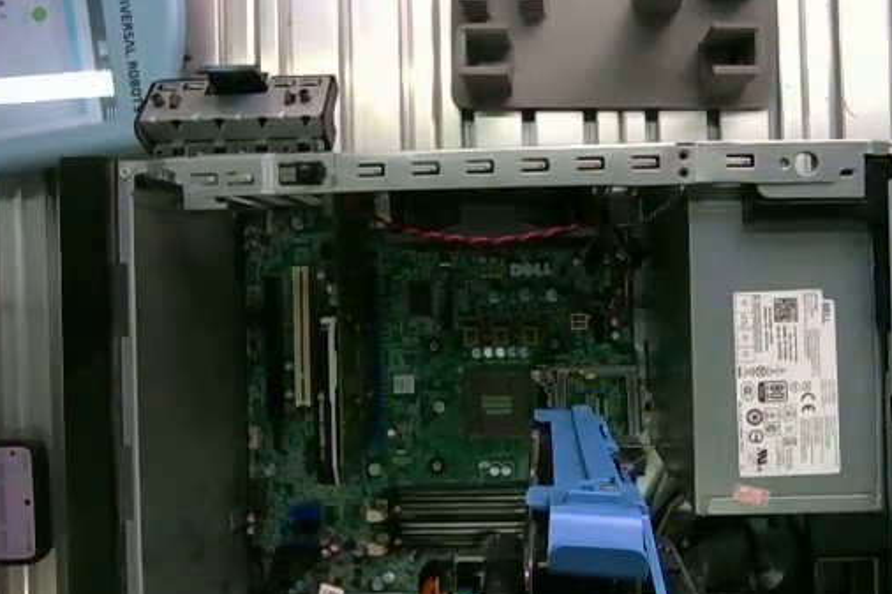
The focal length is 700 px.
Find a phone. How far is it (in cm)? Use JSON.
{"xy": [16, 531], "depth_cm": 44.2}
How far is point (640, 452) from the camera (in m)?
0.430
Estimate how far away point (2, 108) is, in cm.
42.7
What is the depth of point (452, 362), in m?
0.434
